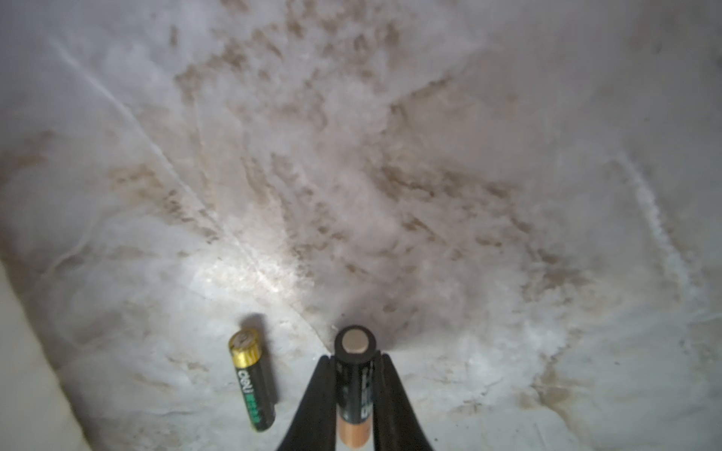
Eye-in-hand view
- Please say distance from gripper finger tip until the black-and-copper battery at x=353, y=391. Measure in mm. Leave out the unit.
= 12
